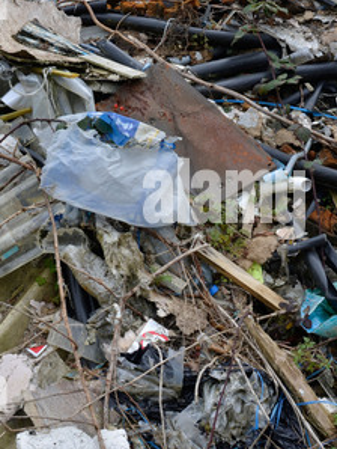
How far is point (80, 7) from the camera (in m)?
4.215
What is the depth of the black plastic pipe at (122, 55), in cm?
375.6
